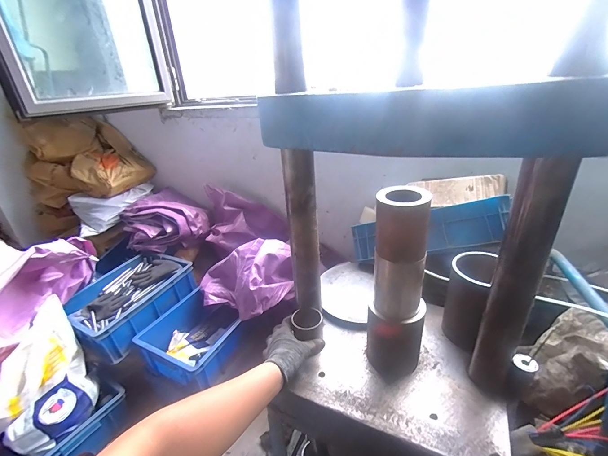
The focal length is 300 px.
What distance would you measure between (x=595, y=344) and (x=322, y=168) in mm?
935

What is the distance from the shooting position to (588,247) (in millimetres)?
928

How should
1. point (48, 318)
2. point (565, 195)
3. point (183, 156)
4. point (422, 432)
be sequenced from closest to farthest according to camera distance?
point (565, 195) → point (422, 432) → point (48, 318) → point (183, 156)

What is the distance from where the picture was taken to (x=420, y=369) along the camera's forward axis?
64.2 cm

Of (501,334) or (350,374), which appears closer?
(501,334)

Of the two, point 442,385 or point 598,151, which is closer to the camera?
point 598,151

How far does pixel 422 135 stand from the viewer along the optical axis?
1.301 feet

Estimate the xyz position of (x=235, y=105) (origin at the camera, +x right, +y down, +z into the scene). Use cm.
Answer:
(-28.9, -51.8, 126.9)

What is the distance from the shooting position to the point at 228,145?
134.2 cm

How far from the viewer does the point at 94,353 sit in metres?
1.01

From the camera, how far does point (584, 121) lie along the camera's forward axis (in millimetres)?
354

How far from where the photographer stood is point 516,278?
49.0 centimetres

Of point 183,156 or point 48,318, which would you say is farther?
point 183,156

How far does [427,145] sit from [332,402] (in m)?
0.51

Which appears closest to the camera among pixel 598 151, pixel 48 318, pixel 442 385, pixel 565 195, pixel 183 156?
pixel 598 151

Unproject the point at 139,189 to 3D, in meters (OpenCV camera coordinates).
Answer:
(-0.825, -0.195, 1.512)

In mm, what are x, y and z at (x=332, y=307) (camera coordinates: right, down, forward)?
(75, 211, 795)

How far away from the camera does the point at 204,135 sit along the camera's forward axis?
4.569 feet

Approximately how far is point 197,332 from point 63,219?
1.01 meters

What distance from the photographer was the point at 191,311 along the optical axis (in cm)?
117.8

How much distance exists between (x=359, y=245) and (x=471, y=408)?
49.4cm

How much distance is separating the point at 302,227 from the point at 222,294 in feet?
1.96

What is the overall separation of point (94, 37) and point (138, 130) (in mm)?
953
